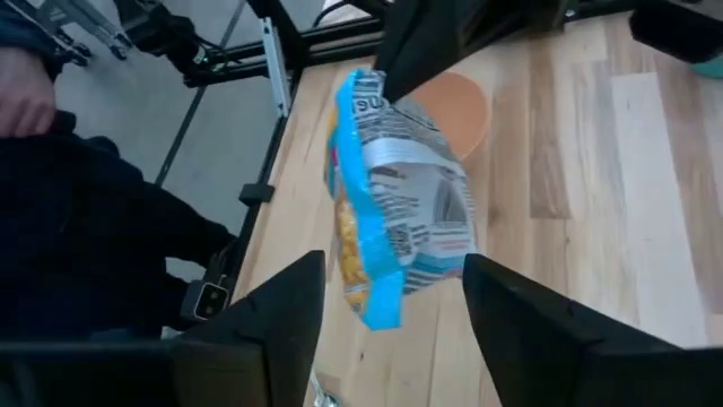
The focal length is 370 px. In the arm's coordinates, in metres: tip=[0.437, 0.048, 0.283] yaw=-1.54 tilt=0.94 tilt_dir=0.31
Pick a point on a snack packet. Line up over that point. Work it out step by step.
Snack packet: pixel (395, 179)
Going straight down, the gripper lands at: (407, 280)
Gap right in the image ≈ 0.000 m
Gap up in the image ≈ 0.036 m
Image right, in the arm's axes = (cos(yaw), sin(yaw)) = (cos(-1.54), sin(-1.54)) = (0.031, -1.000)
Image up, in the arm's axes = (-sin(yaw), cos(yaw)) = (1.000, 0.031)
Move = gap right × image right + gap up × image up = 0.000 × (0.031, -1.000) + 0.036 × (1.000, 0.031) = (0.036, 0.001) m
Target = tip + move = (0.437, 0.048) + (0.036, 0.001) = (0.473, 0.049) m
Distance to move = √(0.036² + 0.001²) = 0.036 m
Lined up to begin with (within 0.02 m)? 0.036 ≥ 0.02, so no
